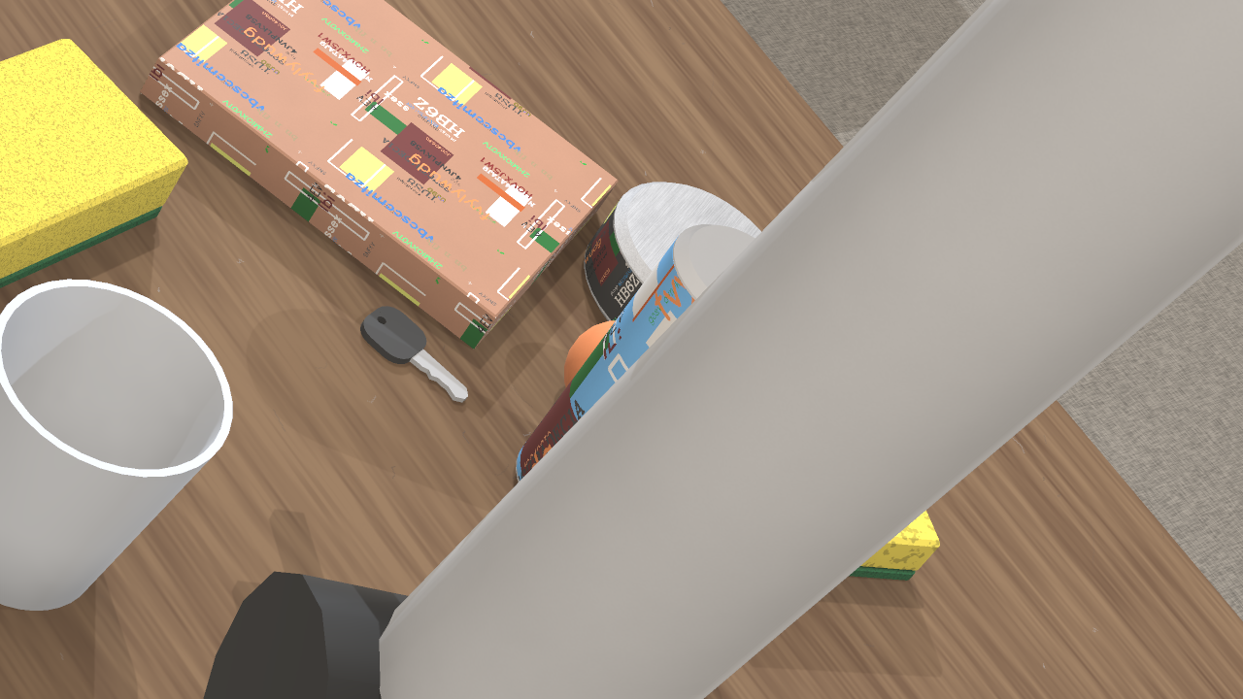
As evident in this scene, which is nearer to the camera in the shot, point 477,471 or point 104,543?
point 104,543

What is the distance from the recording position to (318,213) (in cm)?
120.4

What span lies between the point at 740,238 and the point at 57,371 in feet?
0.848

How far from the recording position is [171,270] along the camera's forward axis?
1.150 m

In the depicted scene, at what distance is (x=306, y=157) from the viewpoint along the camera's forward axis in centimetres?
120.1

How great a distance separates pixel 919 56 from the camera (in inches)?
116.43

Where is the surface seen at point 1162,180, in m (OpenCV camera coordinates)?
(0.113, -0.035, 0.626)

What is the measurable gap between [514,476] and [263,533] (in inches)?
4.88

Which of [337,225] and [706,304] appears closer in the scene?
[706,304]

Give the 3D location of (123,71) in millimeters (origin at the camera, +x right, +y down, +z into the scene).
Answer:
(-201, -112, 1214)

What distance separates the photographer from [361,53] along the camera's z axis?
49.78 inches

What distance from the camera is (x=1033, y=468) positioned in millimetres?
1343

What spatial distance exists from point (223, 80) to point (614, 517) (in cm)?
49.9

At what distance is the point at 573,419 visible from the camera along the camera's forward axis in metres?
1.133

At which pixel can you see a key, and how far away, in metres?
(407,347), 1.183 metres

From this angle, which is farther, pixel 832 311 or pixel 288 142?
pixel 288 142

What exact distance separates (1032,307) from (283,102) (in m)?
0.608

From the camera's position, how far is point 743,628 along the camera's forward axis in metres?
0.771
